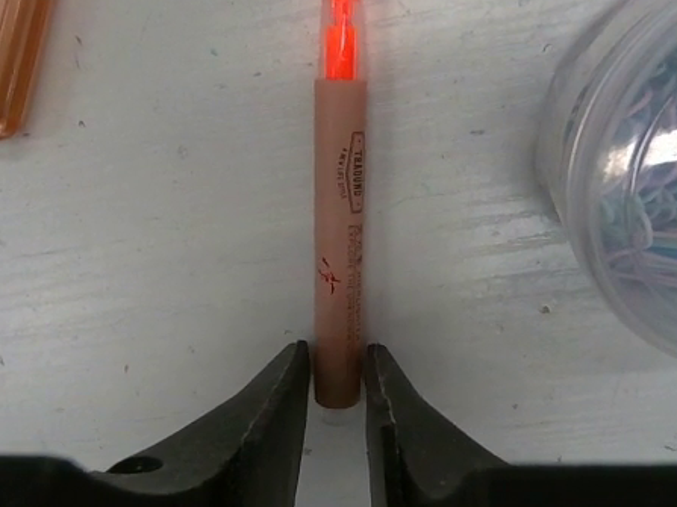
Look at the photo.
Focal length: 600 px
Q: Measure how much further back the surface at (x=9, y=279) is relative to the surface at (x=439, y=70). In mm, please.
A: 24
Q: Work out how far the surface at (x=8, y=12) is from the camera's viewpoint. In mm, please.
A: 123
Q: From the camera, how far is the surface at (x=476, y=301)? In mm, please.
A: 141
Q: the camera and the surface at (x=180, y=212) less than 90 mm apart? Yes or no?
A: No
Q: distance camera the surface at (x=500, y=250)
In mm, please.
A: 137
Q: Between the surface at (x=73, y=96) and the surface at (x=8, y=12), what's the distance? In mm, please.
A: 20
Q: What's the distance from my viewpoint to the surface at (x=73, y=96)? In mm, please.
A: 138
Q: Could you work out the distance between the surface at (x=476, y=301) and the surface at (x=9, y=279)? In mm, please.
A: 117
